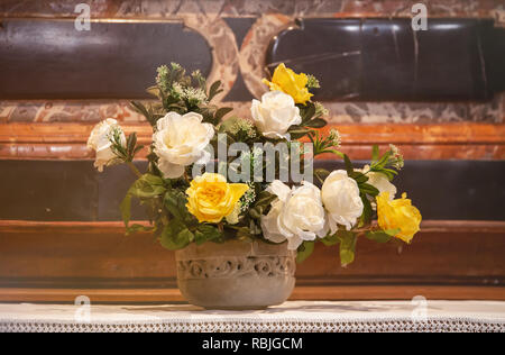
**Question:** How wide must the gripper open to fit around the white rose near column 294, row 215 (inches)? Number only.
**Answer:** 3.5

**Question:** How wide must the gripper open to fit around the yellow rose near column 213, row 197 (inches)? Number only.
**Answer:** 3.4

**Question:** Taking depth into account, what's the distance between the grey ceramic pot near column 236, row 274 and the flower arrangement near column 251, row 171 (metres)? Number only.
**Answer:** 0.150

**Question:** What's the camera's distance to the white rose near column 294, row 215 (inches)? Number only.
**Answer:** 47.2

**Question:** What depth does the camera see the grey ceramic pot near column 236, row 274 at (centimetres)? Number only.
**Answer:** 128.2

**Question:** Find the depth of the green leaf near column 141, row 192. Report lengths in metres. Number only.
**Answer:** 1.266

